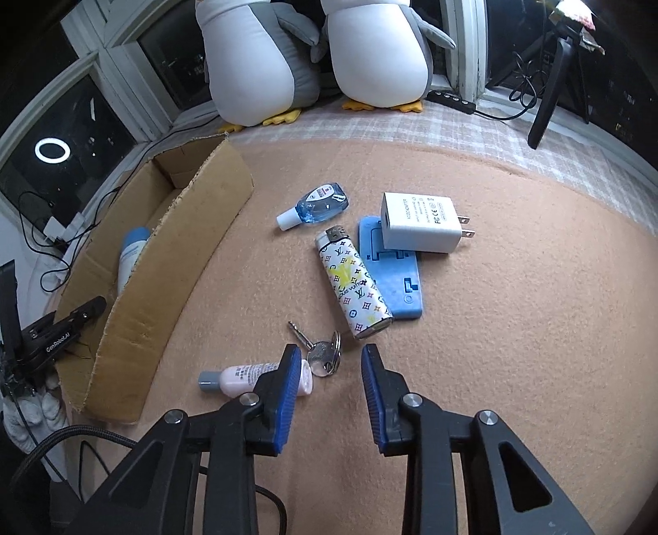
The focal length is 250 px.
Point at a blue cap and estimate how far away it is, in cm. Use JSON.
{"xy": [138, 235], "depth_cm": 21.5}
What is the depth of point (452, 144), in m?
0.208
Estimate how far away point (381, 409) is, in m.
0.074
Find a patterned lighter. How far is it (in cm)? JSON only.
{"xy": [364, 307], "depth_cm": 13.2}
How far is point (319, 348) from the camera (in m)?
0.148
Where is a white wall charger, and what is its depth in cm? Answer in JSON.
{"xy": [428, 223], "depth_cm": 13.9}
